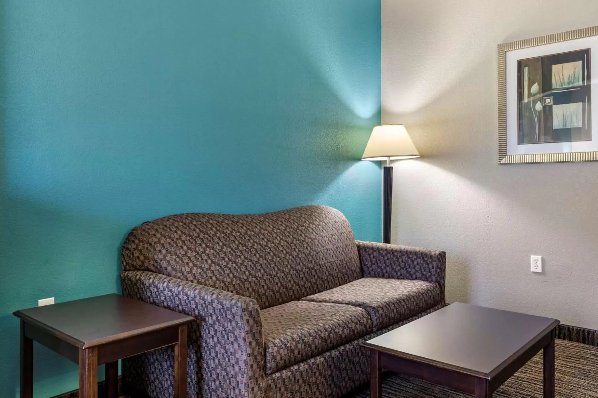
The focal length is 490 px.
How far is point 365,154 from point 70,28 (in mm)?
1964

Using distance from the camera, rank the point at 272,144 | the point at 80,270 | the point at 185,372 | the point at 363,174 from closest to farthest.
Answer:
the point at 185,372 → the point at 80,270 → the point at 272,144 → the point at 363,174

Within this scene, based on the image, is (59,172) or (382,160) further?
(382,160)

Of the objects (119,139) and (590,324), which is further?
(590,324)

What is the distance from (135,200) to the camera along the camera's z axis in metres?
2.20

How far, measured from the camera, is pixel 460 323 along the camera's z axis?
78.2 inches

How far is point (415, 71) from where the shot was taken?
3549 mm

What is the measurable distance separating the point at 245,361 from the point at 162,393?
0.51 metres

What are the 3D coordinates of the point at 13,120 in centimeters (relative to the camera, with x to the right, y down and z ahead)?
(-107, -30, 181)

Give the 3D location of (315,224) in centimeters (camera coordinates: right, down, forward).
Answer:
(10, 15, 284)

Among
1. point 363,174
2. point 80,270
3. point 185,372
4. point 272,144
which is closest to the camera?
point 185,372

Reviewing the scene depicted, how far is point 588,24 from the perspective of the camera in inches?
112

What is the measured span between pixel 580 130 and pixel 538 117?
0.80 feet

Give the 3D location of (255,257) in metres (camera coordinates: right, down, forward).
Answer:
(-0.21, 0.29, 2.39)

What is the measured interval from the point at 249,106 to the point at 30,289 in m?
1.44

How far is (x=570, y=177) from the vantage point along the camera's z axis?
115 inches

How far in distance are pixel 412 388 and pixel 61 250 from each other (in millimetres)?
1650

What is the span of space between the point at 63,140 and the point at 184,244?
66 cm

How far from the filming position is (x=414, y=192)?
357 centimetres

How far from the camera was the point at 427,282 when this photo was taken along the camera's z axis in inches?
108

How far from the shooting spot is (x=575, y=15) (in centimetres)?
290

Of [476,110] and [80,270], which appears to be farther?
[476,110]

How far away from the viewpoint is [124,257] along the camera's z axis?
83.3 inches
